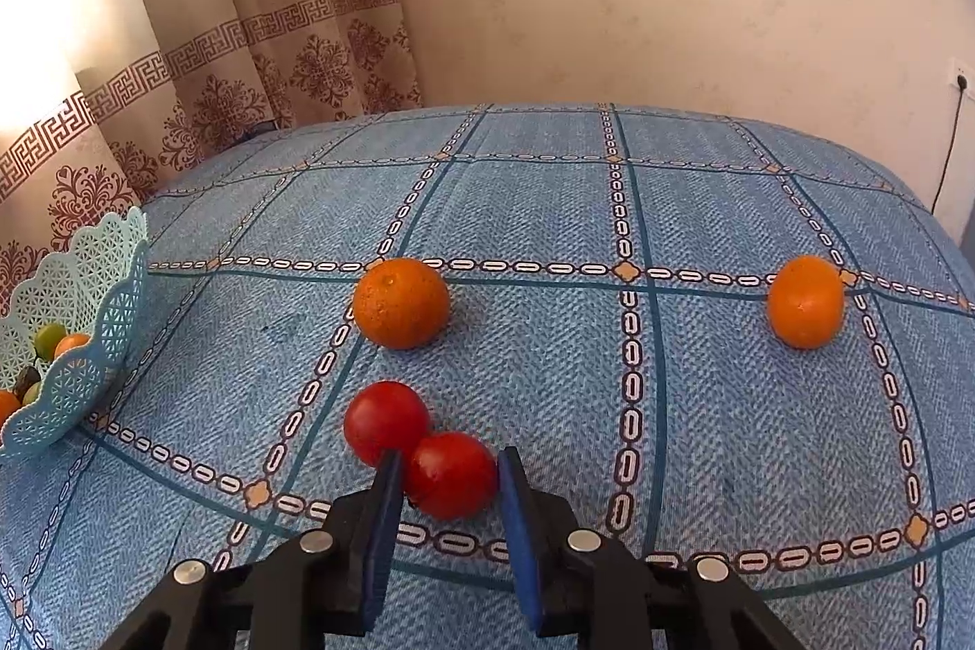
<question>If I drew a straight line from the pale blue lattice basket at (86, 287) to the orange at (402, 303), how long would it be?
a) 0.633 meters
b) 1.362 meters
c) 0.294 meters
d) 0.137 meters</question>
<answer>c) 0.294 meters</answer>
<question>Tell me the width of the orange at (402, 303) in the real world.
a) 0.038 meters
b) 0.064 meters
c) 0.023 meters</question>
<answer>a) 0.038 meters</answer>
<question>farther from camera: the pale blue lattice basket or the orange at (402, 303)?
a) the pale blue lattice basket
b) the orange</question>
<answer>a) the pale blue lattice basket</answer>
